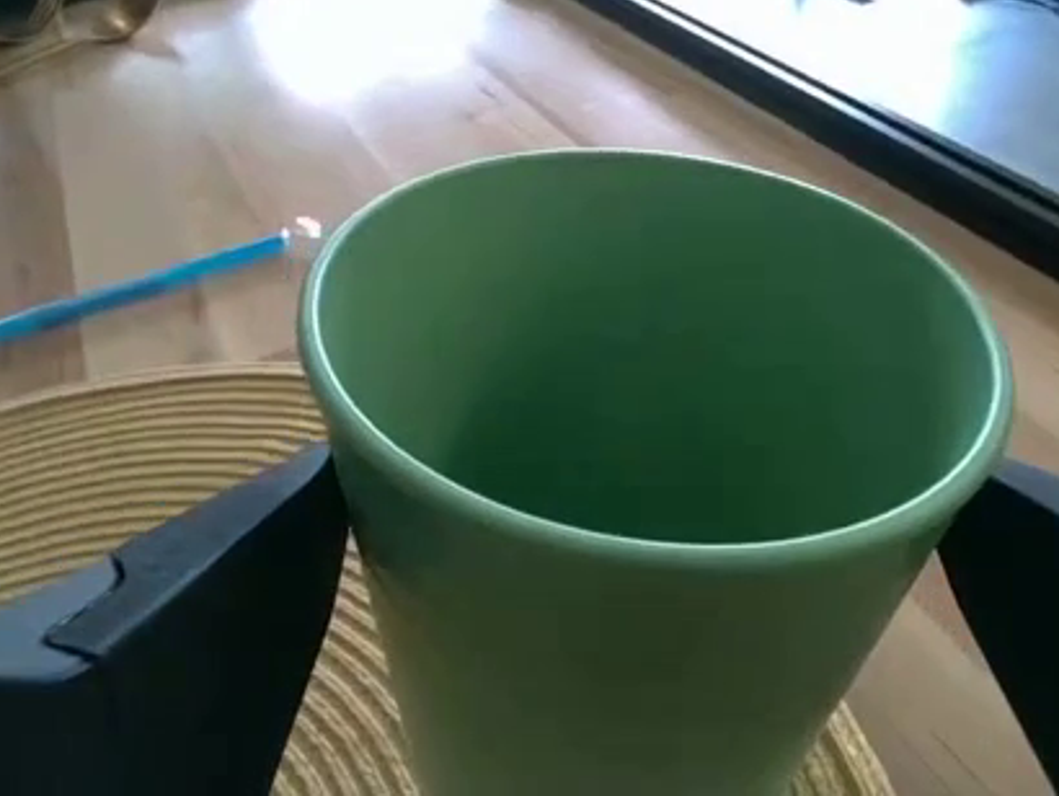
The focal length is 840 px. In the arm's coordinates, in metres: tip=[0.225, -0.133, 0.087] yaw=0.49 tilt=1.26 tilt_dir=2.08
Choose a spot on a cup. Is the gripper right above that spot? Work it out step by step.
Cup: pixel (652, 383)
Going straight down, the gripper lands: below the image
Gap right in the image ≈ 0.001 m
Gap up in the image ≈ 0.029 m
Image right, in the arm's axes = (cos(yaw), sin(yaw)) = (cos(0.49), sin(0.49)) = (0.882, 0.471)
Image up, in the arm's axes = (-sin(yaw), cos(yaw)) = (-0.471, 0.882)
Move = gap right · image right + gap up · image up = 0.001 · (0.882, 0.471) + 0.029 · (-0.471, 0.882) = (-0.013, 0.026) m
New position = tip + move = (0.225, -0.133) + (-0.013, 0.026) = (0.212, -0.107) m
Distance to move = √((-0.013)² + 0.026²) = 0.029 m
Lined up (within 0.02 m)? 0.029 ≥ 0.02, so no
